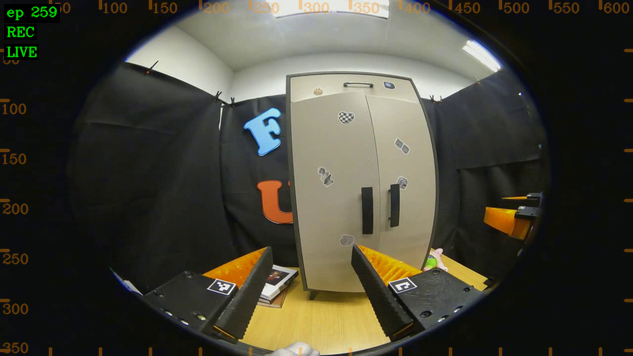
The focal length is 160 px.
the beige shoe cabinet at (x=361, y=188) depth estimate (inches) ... 16
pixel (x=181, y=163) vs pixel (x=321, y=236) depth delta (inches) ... 7
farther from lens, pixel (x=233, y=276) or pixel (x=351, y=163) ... pixel (x=351, y=163)
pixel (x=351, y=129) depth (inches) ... 16
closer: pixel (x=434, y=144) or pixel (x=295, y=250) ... pixel (x=434, y=144)
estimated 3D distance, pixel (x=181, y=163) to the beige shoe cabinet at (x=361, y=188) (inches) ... 33
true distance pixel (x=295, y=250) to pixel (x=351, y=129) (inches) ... 34
